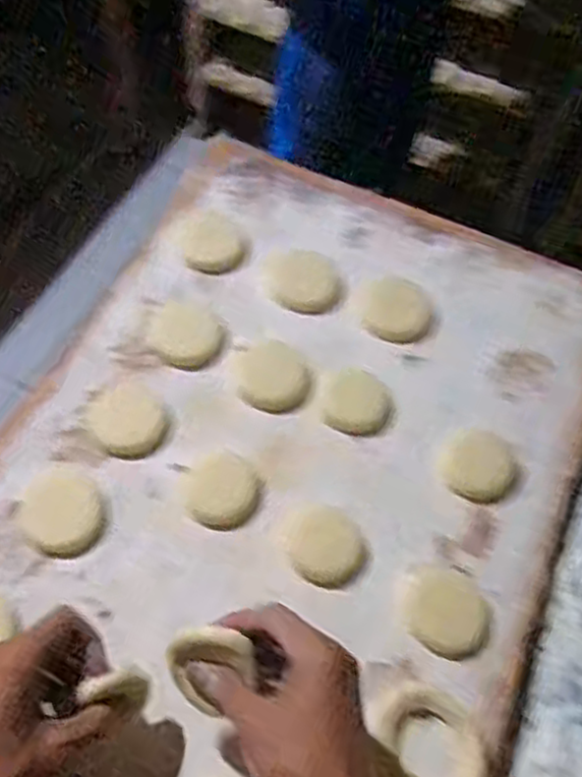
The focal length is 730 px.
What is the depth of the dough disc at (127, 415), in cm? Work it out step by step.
Edge pixels: (102, 391), (156, 449)
Physical size ≈ 6.4 cm
Size in the image = √((156 - 102)² + (449 - 391)²) = 79 px
Distance = focal length · physical size / size in the image = 730 · 6.4 / 79 = 59.1 cm
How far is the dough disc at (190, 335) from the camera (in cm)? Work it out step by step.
Edge pixels: (146, 335), (224, 335)
Physical size ≈ 6.7 cm
Size in the image = 224 - 146 = 78 px
Distance = focal length · physical size / size in the image = 730 · 6.7 / 78 = 62.7 cm
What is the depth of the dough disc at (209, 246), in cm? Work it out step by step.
Edge pixels: (180, 243), (247, 243)
Physical size ≈ 6.2 cm
Size in the image = 247 - 180 = 67 px
Distance = focal length · physical size / size in the image = 730 · 6.2 / 67 = 67.6 cm
